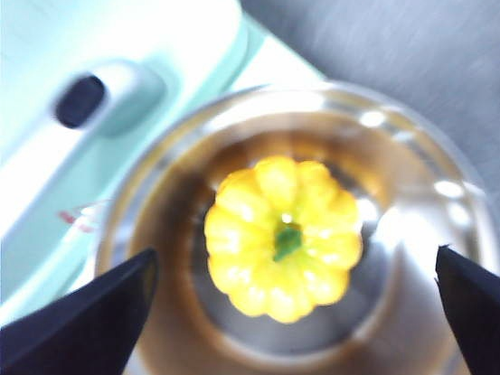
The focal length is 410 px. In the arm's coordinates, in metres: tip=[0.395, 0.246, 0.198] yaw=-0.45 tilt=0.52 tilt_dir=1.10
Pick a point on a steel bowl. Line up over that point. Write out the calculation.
Steel bowl: at (414, 186)
Where the gripper would land: (295, 248)
Error right in the image: about 0.049 m
Error up in the image: about 0.027 m
Image right, in the arm's axes = (cos(yaw), sin(yaw)) = (cos(-0.45), sin(-0.45)) = (0.900, -0.435)
Image up, in the arm's axes = (-sin(yaw), cos(yaw)) = (0.435, 0.900)
Move = error right * image right + error up * image up = 0.049 * (0.900, -0.435) + 0.027 * (0.435, 0.900) = (0.056, 0.003) m
Goal = tip + move = (0.395, 0.246) + (0.056, 0.003) = (0.451, 0.249) m
Distance to move = sqrt(0.056^2 + 0.003^2) = 0.056 m
Lined up to begin with (within 0.02 m)? 0.056 >= 0.02, so no
